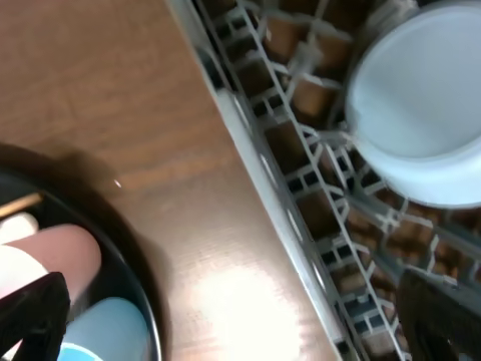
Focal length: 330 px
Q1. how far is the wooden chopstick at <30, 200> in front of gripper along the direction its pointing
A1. roughly 18.2 cm

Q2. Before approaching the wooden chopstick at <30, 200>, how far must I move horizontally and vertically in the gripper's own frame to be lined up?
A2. left: 18.1 cm, down: 6.6 cm

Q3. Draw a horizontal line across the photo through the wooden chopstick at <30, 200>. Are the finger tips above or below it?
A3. below

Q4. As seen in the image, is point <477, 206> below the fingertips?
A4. no

